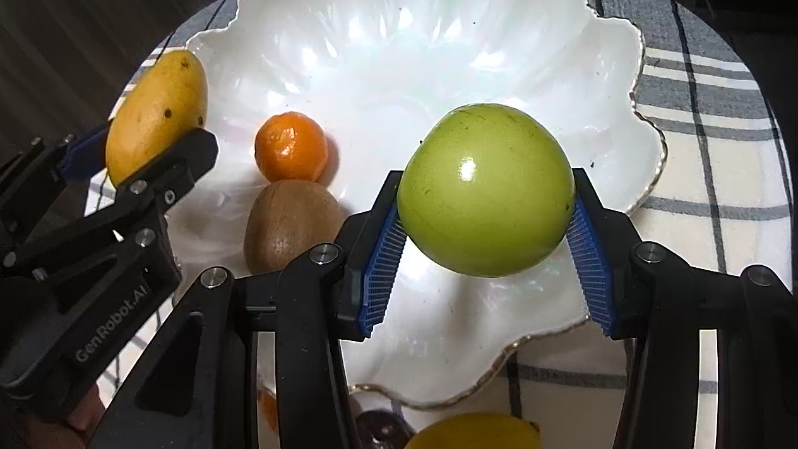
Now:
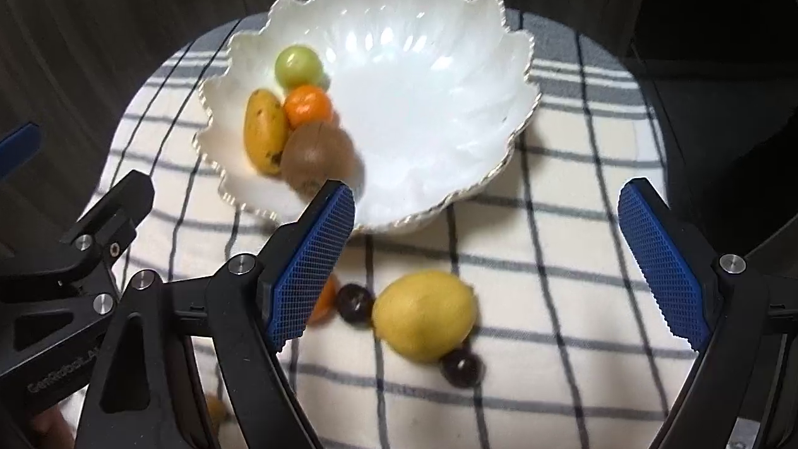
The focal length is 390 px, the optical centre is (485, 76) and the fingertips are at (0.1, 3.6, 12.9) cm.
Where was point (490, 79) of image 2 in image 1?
[567, 91]
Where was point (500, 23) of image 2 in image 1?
[580, 1]
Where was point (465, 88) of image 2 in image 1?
[525, 98]
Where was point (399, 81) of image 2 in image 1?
[425, 86]
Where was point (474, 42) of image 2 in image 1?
[537, 27]
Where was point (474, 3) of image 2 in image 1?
out of view
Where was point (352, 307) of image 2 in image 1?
[377, 442]
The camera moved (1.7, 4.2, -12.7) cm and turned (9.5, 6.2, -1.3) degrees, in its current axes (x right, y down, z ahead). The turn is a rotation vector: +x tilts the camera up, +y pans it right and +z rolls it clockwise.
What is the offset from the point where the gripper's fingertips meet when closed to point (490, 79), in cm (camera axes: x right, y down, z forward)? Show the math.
In image 1: (567, 91)
Lens distortion: small
With the camera's turn undone = (567, 91) rotated by (-9.5, -6.2, 1.3) degrees = (524, 157)
Disparity in y = 157 - 79 = 78 px
Pixels from centre = 157 - 76 = 81 px
Depth = (focal length × move down - pixels from centre × move ahead) / disparity = (390 × 4.2 - 81 × (-12.7)) / 78 = (1638 - (-1028.7)) / 78 = 2666.7 / 78 = 34.2 cm
Right of the camera = (x - centre x) × depth / focal length = (490 - 485) × 34.2 / 390 = 0.4 cm
Down from the camera = (y - centre y) × depth / focal length = (79 - 76) × 34.2 / 390 = 0.3 cm
Offset = (right, down, depth) - fingertips = (0.4, 0.3, 34.2) - (0.1, 3.6, 12.9) = (0.3, -3.3, 21.3) cm
Is that point where the fingertips would close? no
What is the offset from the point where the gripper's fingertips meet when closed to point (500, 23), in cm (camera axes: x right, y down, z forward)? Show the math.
In image 1: (580, 1)
Lens distortion: small
With the camera's turn undone = (580, 1) rotated by (-9.5, -6.2, 1.3) degrees = (536, 69)
Disparity in y = 69 - 23 = 46 px
Pixels from centre = 69 - 76 = -7 px
Depth = (focal length × move down - pixels from centre × move ahead) / disparity = (390 × 4.2 - (-7) × (-12.7)) / 46 = (1638 - 88.9) / 46 = 1549.1 / 46 = 33.7 cm
Right of the camera = (x - centre x) × depth / focal length = (500 - 485) × 33.7 / 390 = 1.3 cm
Down from the camera = (y - centre y) × depth / focal length = (23 - 76) × 33.7 / 390 = -4.6 cm
Offset = (right, down, depth) - fingertips = (1.3, -4.6, 33.7) - (0.1, 3.6, 12.9) = (1.2, -8.2, 20.8) cm
Is that point where the fingertips would close? no
